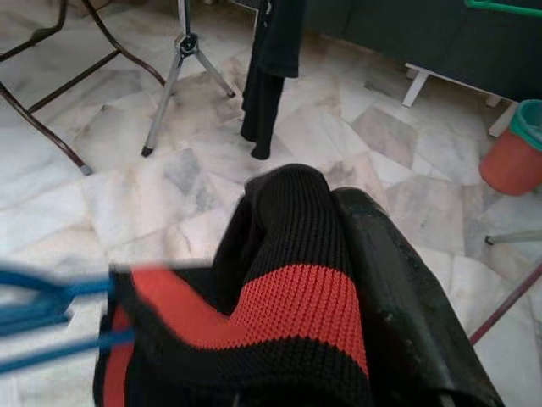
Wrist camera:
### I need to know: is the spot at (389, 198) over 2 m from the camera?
No

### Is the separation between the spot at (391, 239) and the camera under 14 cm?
Yes

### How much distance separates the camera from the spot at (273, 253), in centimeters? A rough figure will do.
7 cm

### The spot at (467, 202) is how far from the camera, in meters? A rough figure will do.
1.18 m

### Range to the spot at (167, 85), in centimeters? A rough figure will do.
101 cm

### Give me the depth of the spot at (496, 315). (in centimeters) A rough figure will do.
80 cm

